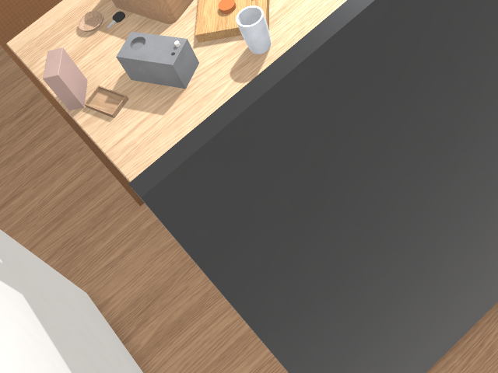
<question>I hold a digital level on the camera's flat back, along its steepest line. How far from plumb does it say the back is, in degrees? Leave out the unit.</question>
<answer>56</answer>
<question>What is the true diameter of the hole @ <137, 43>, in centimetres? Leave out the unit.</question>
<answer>3</answer>
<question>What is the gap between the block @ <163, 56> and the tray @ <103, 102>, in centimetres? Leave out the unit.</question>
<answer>4</answer>
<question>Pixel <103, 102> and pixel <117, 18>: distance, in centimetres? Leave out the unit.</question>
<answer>21</answer>
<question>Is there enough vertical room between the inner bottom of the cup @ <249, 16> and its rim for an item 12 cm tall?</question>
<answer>no</answer>
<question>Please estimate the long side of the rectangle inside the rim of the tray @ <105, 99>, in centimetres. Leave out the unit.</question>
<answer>7</answer>
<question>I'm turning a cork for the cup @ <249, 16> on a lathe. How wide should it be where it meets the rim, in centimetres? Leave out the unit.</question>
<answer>4</answer>
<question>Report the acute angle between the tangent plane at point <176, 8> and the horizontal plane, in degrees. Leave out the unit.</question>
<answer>90</answer>
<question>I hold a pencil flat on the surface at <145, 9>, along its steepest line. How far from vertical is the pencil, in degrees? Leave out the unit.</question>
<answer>0</answer>
